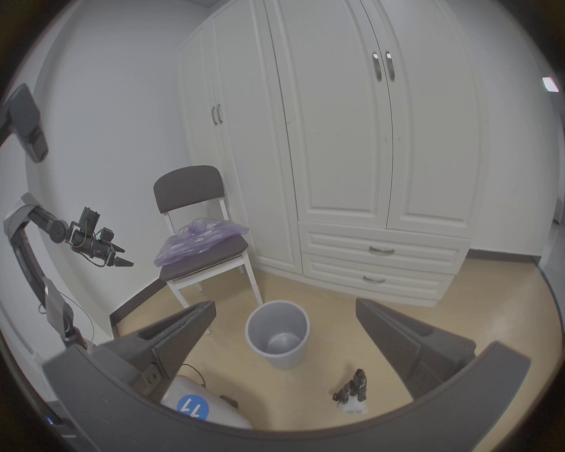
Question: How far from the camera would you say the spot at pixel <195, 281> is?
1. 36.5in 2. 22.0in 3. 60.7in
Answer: 2. 22.0in

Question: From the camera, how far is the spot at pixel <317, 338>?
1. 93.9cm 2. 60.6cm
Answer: 2. 60.6cm

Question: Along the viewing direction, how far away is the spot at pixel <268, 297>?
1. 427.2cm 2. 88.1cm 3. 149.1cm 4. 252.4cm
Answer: 2. 88.1cm

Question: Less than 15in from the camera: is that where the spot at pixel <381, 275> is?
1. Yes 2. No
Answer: 2. No

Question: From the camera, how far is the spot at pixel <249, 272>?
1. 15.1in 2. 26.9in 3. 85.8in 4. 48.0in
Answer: 2. 26.9in

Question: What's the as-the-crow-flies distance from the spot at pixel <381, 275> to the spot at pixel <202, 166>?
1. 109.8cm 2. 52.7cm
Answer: 1. 109.8cm

